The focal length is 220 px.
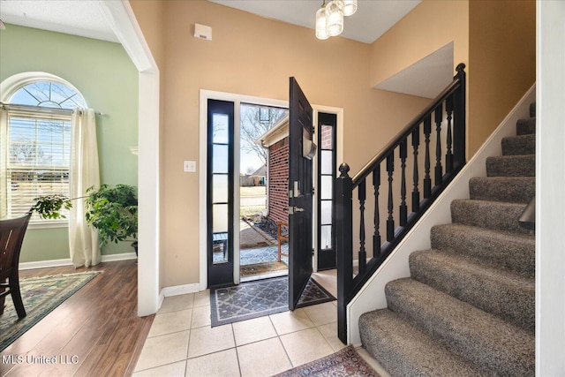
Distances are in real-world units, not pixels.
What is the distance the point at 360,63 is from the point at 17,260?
14.0 ft

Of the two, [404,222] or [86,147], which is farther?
[86,147]

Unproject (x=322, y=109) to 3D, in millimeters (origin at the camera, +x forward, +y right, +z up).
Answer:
(2850, 529, 1036)

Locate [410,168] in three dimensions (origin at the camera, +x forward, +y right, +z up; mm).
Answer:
(3254, 1933, 306)

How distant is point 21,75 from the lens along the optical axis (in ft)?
9.46

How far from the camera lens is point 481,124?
2102 millimetres

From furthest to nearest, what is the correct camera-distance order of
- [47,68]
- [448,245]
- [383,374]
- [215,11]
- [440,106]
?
[47,68], [215,11], [440,106], [448,245], [383,374]

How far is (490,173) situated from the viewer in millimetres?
1997

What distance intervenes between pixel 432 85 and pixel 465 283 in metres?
2.84

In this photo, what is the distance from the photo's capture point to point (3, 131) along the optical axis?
2.84 m

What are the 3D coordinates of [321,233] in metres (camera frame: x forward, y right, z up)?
(2.93, 0.53, -0.61)

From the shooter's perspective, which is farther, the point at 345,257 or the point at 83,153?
the point at 83,153

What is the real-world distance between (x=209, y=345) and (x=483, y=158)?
283 cm

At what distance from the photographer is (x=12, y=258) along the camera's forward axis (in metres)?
1.75

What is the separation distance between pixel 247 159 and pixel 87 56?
4043 mm

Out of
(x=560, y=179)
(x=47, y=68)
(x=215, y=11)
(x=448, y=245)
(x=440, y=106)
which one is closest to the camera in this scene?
(x=560, y=179)

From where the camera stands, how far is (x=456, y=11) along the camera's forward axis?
208cm

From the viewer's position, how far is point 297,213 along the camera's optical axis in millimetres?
2037

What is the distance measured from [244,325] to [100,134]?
3364 mm

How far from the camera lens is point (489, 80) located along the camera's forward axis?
2113 millimetres

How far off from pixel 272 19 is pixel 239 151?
5.45ft

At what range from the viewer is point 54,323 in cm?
180

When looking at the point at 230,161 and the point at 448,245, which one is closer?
the point at 448,245
